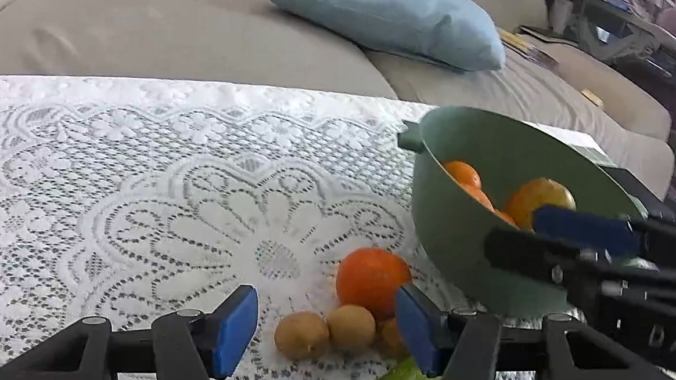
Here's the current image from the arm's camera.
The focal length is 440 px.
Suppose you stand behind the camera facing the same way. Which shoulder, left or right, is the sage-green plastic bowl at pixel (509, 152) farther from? left
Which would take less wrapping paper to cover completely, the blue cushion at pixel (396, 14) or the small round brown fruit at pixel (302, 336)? the small round brown fruit
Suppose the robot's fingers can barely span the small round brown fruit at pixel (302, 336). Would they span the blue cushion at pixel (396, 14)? no
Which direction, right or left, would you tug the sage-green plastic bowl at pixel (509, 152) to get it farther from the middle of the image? right
